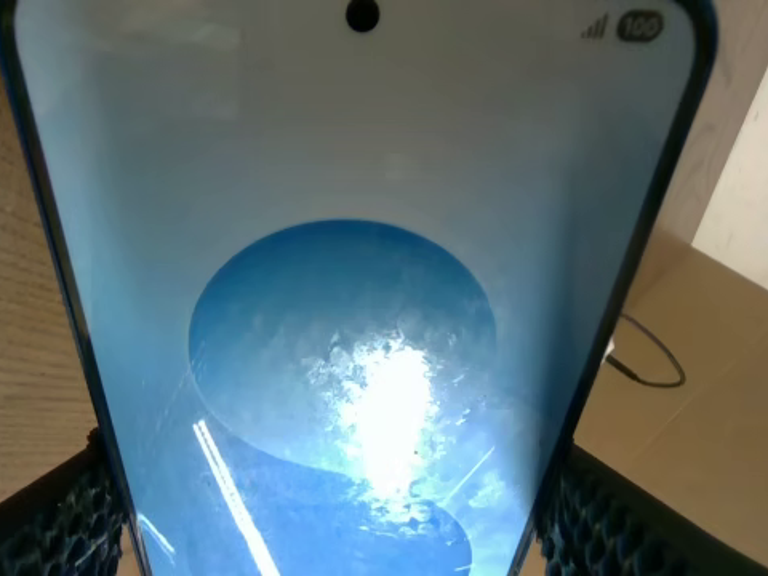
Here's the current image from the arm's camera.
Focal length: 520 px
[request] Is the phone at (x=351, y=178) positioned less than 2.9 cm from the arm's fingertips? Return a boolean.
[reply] false
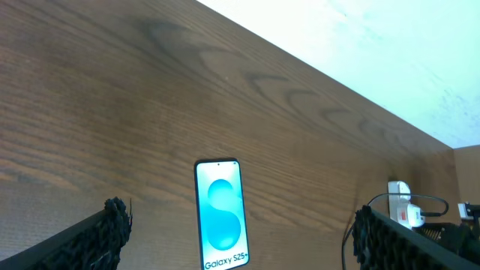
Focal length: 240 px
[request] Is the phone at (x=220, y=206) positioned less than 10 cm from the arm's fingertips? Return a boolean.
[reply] false
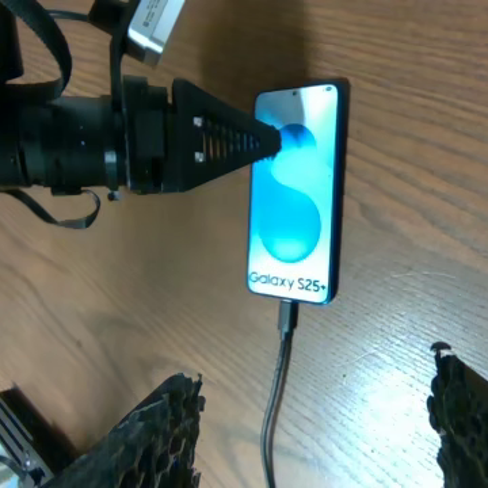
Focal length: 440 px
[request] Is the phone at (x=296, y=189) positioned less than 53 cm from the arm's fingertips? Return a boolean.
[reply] true
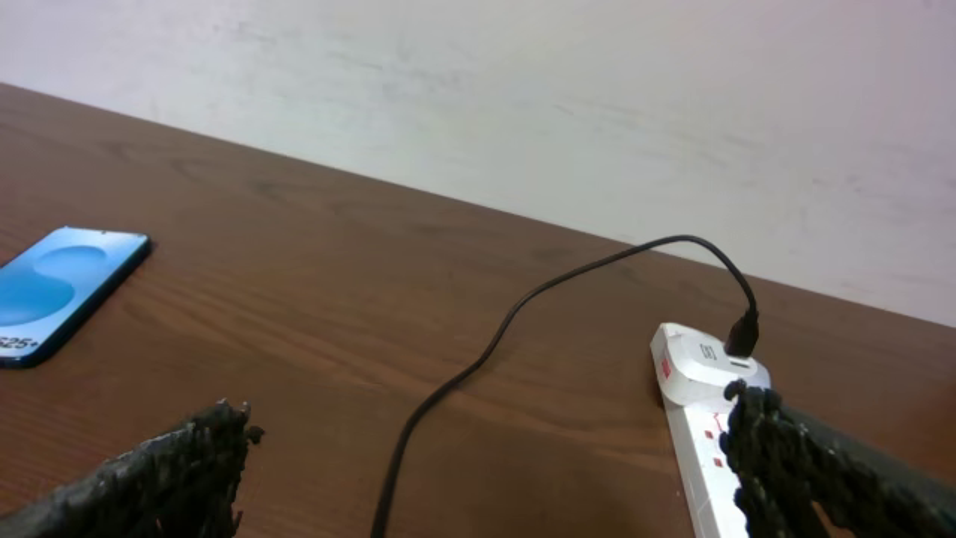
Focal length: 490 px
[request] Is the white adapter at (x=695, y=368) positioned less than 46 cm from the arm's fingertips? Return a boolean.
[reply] true
